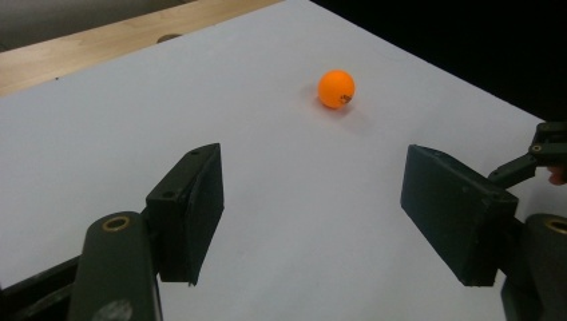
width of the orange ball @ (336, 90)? 3.8 cm
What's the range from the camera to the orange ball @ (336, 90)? 30.3 cm
